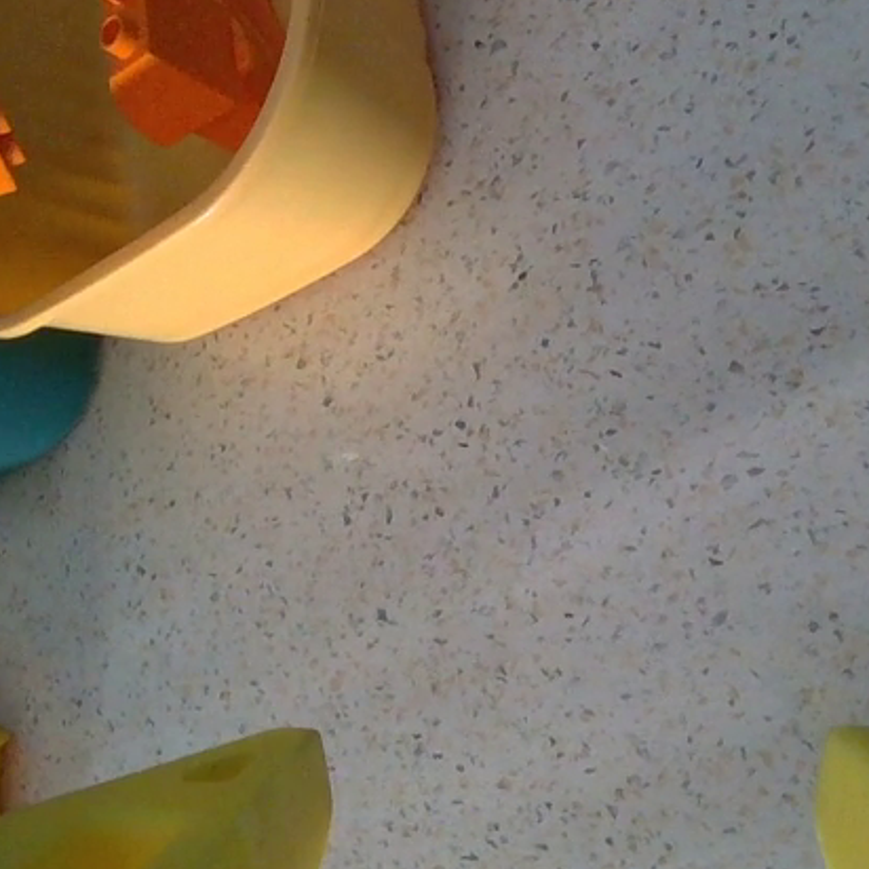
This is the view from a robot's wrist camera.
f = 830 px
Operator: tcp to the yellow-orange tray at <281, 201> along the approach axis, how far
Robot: It's 5.3 in.
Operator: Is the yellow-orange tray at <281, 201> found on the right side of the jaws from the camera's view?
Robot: No
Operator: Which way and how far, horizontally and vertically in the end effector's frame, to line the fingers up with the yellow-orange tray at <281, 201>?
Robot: Shift 2.7 in to the left and 1.6 in up.
